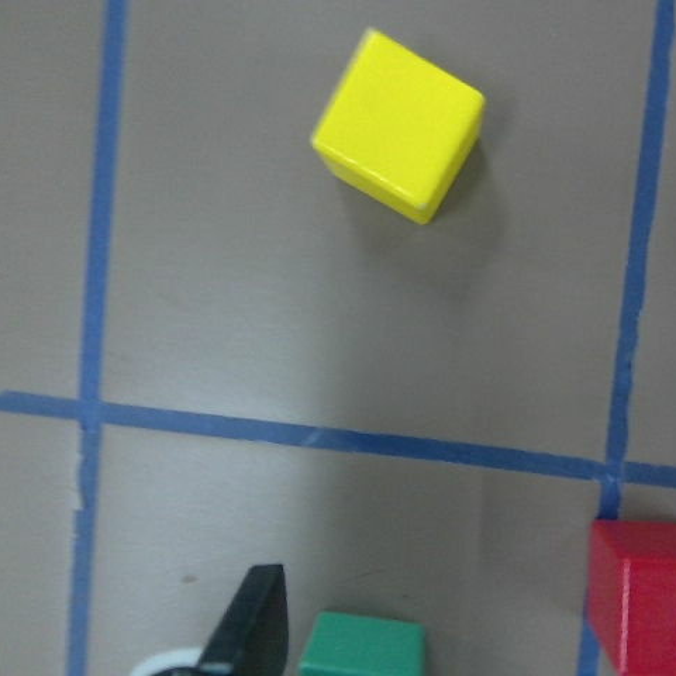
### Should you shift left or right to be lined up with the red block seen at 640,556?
The lateral correction needed for the red block seen at 640,556 is to the right.

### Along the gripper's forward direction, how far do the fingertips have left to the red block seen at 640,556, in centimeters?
The remaining forward travel before the fingers are even with the red block seen at 640,556 is 10.3 cm.

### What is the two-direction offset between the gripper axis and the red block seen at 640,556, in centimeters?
In the gripper frame, pointing the fingers straight at the red block seen at 640,556 calls for a shift of 7.4 cm right and 4.2 cm down.

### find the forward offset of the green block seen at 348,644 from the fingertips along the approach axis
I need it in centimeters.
Ignoring sideways offset, the green block seen at 348,644 is ahead of the fingertips along the tool axis by 11.9 cm.

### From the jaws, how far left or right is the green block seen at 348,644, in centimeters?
The arm's lateral step to align the jaws with the green block seen at 348,644 is 4.8 cm left.

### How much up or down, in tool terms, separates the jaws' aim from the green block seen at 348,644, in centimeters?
To line the gripper up with the green block seen at 348,644 in its own frame, it must move 9.0 cm down.

